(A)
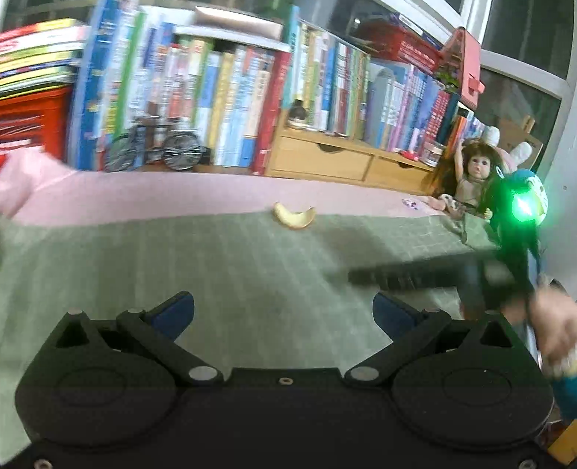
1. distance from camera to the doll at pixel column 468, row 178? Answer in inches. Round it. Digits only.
24
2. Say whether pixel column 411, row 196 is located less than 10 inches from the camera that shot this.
No
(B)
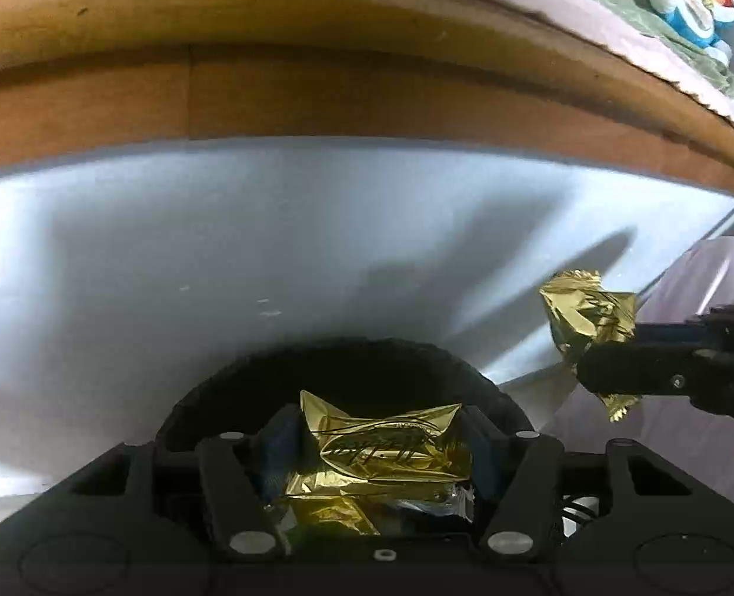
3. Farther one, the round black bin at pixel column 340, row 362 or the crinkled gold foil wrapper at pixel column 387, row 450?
round black bin
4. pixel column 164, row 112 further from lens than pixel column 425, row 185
No
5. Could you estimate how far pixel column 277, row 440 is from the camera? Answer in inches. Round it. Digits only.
4
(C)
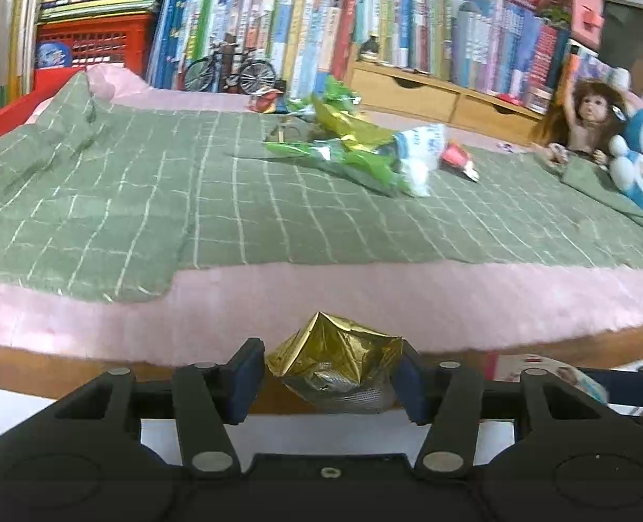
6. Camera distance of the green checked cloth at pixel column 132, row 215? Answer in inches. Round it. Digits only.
10
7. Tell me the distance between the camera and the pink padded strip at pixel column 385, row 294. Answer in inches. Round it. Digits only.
10
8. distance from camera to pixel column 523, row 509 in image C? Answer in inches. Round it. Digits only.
2
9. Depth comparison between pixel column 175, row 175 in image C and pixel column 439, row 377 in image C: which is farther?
pixel column 175, row 175 in image C
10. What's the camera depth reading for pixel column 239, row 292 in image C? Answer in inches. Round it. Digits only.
9
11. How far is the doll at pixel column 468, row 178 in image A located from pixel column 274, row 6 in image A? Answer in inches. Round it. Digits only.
27
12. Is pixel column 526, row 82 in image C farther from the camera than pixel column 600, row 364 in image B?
Yes
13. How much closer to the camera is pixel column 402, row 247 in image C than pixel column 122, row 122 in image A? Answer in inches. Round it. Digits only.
2
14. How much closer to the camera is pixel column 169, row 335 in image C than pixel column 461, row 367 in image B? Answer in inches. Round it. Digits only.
7
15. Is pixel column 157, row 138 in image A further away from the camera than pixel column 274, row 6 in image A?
No
